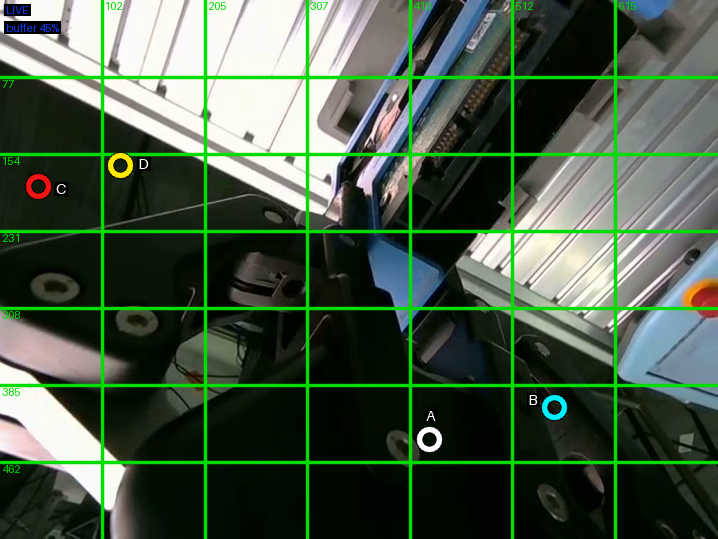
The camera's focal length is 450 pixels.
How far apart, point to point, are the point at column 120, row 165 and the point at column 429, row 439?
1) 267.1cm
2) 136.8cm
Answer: 2
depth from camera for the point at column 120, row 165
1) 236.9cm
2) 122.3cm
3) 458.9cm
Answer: 2
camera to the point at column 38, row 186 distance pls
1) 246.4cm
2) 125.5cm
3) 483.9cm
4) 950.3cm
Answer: 2
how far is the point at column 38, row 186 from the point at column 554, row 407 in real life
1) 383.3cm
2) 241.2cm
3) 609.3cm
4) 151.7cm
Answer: 4
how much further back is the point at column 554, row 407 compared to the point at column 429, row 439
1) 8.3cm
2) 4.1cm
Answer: 2
